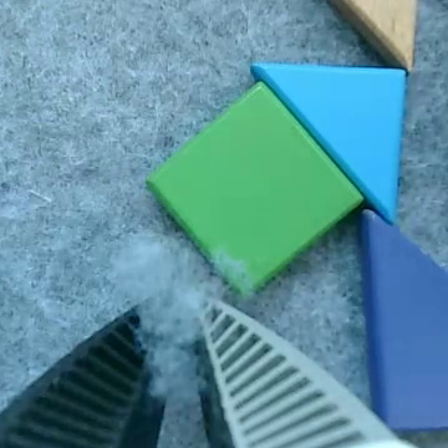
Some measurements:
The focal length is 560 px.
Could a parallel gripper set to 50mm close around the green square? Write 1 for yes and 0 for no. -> 1
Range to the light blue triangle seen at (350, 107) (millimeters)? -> 121mm
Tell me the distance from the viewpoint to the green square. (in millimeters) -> 121mm
